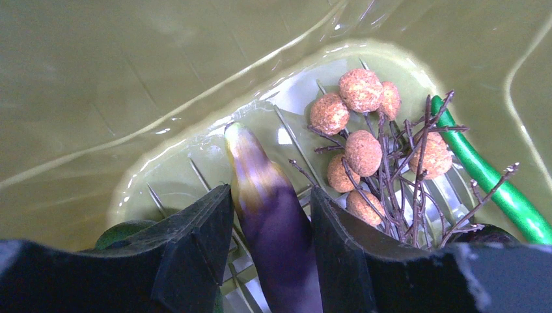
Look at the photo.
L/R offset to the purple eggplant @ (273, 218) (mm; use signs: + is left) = -2
